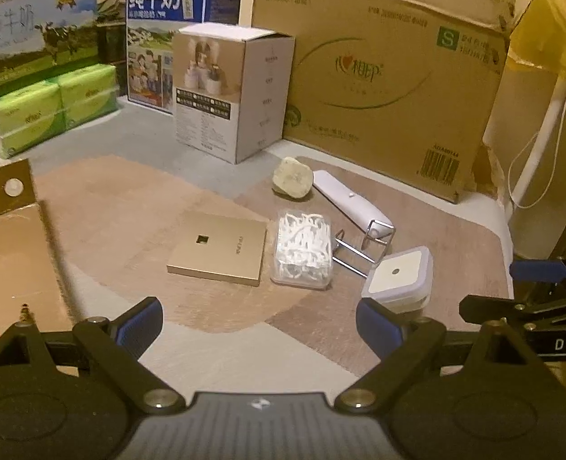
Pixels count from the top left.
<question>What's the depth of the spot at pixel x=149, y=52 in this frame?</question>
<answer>Around 541 mm</answer>
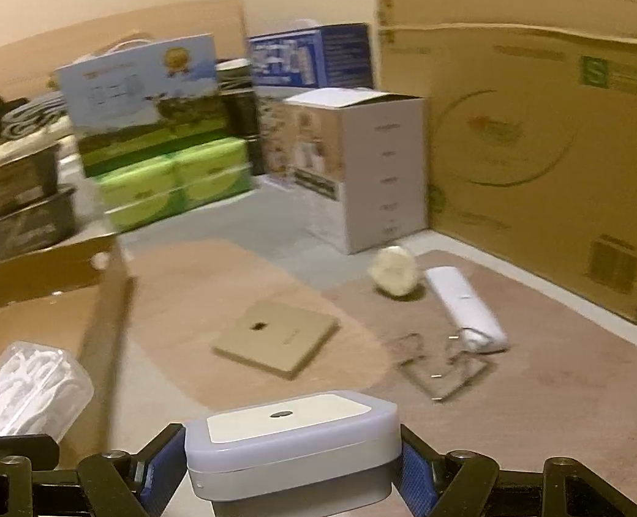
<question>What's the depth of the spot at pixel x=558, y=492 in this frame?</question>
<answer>Around 69 mm</answer>
